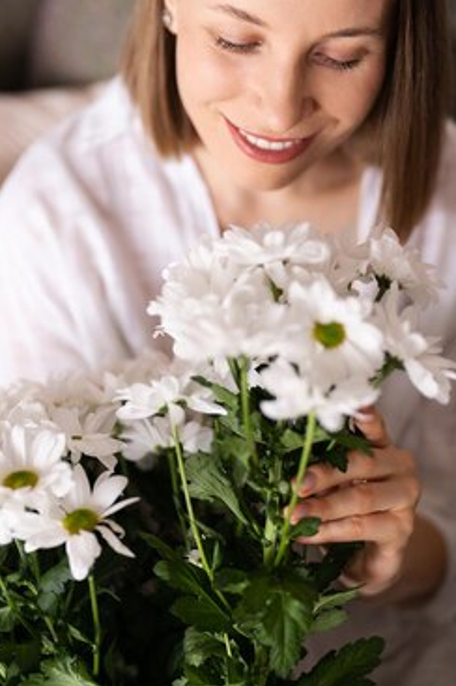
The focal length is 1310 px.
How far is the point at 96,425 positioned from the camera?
85 centimetres

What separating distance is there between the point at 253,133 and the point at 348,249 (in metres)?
0.30

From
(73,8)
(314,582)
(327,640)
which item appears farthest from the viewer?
(73,8)

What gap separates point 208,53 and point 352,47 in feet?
0.38

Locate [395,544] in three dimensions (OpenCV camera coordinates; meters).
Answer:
(0.13, 0.15, 1.02)

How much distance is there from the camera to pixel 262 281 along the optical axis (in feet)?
2.46

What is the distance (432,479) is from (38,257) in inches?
18.4

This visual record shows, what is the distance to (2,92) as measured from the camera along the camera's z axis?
1.79 meters

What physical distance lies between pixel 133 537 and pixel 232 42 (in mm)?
390

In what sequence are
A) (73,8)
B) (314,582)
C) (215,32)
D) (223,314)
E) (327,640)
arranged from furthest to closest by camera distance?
(73,8), (327,640), (215,32), (314,582), (223,314)

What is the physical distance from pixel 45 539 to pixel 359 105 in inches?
19.9

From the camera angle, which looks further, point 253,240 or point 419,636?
point 419,636

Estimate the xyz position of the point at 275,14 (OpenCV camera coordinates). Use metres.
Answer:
(0.04, -0.25, 0.99)

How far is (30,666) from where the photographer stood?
84 cm

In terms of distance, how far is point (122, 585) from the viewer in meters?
0.96

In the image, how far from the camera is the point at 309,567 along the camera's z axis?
0.87 meters

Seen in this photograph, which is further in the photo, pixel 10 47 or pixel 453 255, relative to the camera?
pixel 10 47

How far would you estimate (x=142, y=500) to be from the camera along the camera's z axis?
0.95 m

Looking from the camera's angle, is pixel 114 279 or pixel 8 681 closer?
pixel 8 681

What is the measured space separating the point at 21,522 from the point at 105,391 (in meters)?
0.18

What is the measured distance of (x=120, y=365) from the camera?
103 cm

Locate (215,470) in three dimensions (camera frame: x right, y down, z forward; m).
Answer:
(-0.01, 0.08, 0.82)

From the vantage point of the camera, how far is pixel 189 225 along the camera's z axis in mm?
1279
